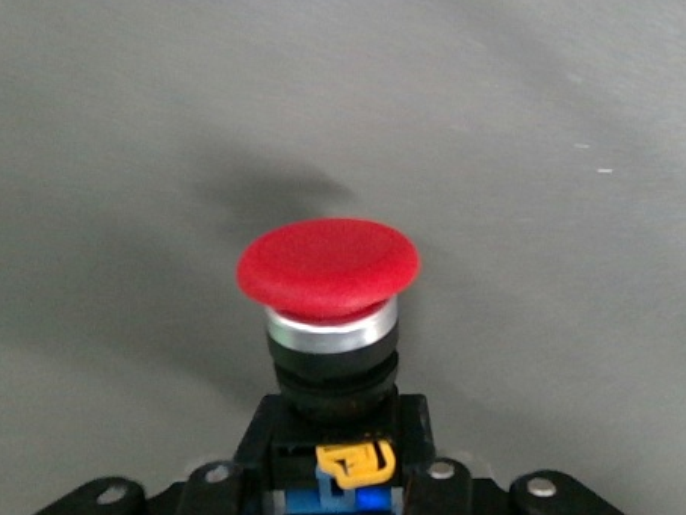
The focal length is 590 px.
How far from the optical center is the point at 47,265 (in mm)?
177

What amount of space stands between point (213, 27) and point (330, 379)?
89mm

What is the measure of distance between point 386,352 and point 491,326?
0.054 metres

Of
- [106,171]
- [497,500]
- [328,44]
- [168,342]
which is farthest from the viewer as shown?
[168,342]

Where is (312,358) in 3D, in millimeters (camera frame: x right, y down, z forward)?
(-6, 21, 123)

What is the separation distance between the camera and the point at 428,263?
0.164m

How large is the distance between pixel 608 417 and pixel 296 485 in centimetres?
10.6

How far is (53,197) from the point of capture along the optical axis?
0.168 metres

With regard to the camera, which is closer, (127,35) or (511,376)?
(127,35)

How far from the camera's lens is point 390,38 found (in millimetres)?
139

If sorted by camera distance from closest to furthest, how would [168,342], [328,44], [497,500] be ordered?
1. [497,500]
2. [328,44]
3. [168,342]

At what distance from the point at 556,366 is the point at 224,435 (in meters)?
0.109

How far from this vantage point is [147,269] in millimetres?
174

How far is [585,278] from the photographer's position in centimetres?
16.1

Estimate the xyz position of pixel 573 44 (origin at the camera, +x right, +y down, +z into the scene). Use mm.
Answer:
(55, -51, 135)

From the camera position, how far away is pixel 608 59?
0.444 feet

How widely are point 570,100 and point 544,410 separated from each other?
0.096 meters

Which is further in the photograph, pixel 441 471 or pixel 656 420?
pixel 656 420

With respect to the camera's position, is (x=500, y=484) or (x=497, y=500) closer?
(x=497, y=500)

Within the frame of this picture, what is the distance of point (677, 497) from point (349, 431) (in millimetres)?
135

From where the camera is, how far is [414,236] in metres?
0.161

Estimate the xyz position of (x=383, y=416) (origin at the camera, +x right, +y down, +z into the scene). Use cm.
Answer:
(0.9, 3.5, 13.1)

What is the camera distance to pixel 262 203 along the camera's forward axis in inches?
6.35
